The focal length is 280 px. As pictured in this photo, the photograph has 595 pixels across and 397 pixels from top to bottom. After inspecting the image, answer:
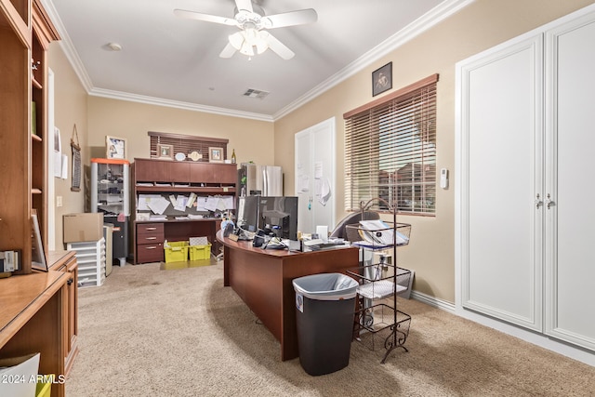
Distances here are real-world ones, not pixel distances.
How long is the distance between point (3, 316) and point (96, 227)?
314 centimetres

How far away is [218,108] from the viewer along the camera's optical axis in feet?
19.4

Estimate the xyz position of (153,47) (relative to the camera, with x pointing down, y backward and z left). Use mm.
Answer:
(-1887, -3543, 1800)

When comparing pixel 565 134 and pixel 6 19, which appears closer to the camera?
pixel 6 19

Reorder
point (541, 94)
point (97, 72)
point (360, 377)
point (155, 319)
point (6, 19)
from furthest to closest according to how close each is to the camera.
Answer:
point (97, 72) > point (155, 319) > point (541, 94) > point (360, 377) > point (6, 19)

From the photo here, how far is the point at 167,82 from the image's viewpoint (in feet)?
15.1

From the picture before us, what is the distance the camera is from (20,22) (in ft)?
4.72

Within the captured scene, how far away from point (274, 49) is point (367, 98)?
1470mm

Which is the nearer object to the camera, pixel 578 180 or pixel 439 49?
pixel 578 180

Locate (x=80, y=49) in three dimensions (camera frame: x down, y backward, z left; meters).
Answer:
(-1.90, -3.61, 2.77)

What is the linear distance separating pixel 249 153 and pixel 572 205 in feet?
17.7

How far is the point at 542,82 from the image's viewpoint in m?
2.11

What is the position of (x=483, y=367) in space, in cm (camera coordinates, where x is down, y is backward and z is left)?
(112, -187, -124)

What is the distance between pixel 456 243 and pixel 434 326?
0.80 metres

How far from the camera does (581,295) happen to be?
1931mm

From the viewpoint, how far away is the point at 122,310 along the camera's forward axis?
285cm

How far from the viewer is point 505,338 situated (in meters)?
2.26

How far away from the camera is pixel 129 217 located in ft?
16.7

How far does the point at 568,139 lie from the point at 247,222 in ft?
8.67

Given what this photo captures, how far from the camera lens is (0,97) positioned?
145 cm

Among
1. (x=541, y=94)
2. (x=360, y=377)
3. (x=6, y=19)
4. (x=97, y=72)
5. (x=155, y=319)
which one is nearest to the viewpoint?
(x=6, y=19)

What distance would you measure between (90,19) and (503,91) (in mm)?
4093

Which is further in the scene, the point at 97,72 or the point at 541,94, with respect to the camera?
the point at 97,72
